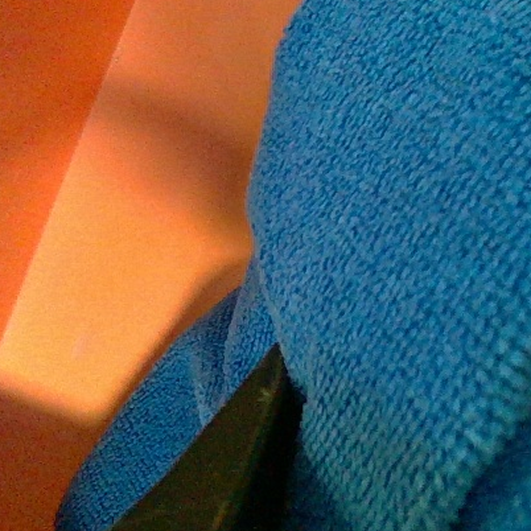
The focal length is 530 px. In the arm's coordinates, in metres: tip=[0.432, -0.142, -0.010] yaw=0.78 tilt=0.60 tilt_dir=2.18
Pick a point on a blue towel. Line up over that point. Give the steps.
Blue towel: pixel (469, 219)
Spot straight below the gripper: (365, 358)
Gap right in the image ≈ 0.004 m
Gap up in the image ≈ 0.023 m
Image right, in the arm's axes = (cos(yaw), sin(yaw)) = (cos(0.78), sin(0.78)) = (0.711, 0.703)
Image up, in the arm's axes = (-sin(yaw), cos(yaw)) = (-0.703, 0.711)
Move = gap right · image right + gap up · image up = 0.004 · (0.711, 0.703) + 0.023 · (-0.703, 0.711) = (-0.013, 0.019) m
New position = tip + move = (0.432, -0.142) + (-0.013, 0.019) = (0.419, -0.123) m
Length of the move = √((-0.013)² + 0.019²) = 0.023 m
Already lined up (within 0.02 m)? 0.023 ≥ 0.02, so no
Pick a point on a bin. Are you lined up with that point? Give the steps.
Bin: pixel (61, 180)
Spot straight below the gripper: (365, 358)
Gap right in the image ≈ -0.089 m
Gap up in the image ≈ 0.045 m
Image right, in the arm's axes = (cos(yaw), sin(yaw)) = (cos(0.78), sin(0.78)) = (0.711, 0.703)
Image up, in the arm's axes = (-sin(yaw), cos(yaw)) = (-0.703, 0.711)
Move = gap right · image right + gap up · image up = -0.089 · (0.711, 0.703) + 0.045 · (-0.703, 0.711) = (-0.095, -0.031) m
New position = tip + move = (0.432, -0.142) + (-0.095, -0.031) = (0.337, -0.173) m
Length of the move = √((-0.095)² + (-0.031)²) = 0.100 m
Lined up (within 0.02 m)? 0.100 ≥ 0.02, so no
